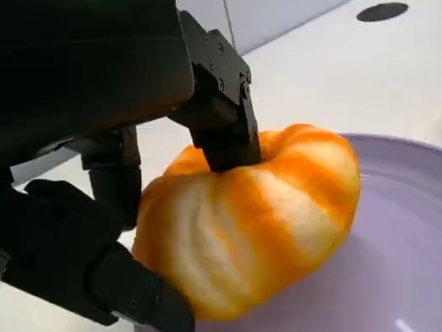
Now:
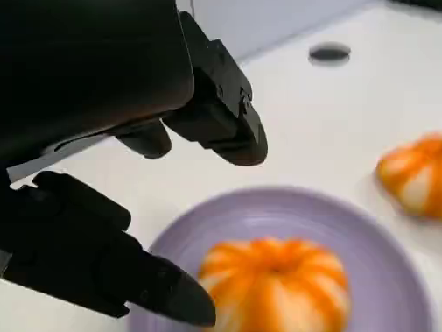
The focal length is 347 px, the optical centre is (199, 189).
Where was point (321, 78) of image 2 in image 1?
[374, 37]
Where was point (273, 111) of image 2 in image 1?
[317, 75]
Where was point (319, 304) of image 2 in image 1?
moved
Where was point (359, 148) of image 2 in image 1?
[429, 96]
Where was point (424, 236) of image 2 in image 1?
out of view
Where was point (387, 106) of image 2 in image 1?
out of view
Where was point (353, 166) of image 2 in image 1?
[423, 115]
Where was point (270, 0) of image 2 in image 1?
out of view
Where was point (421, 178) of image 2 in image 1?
out of view
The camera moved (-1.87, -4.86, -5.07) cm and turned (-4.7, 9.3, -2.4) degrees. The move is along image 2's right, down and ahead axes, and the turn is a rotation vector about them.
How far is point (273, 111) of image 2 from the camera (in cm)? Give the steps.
Match in image 1: (317, 75)
Lens distortion: small
With the camera's turn undone = (317, 75) rotated by (4.7, -9.3, 2.4) degrees = (265, 52)
Parallax in y = 52 - 111 = -59 px
Pixels from centre = 52 - 189 = -137 px
Depth = (focal length * move down - pixels from centre * move ahead) / parallax = (347 * (-4.86) - (-137) * (-5.07)) / (-59) = (-1686.42 - 694.59) / (-59) = -2381.01 / (-59) = 40.4 cm
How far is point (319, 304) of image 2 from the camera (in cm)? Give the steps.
Match in image 1: it moved, so can't triangulate
Depth: about 19.4 cm
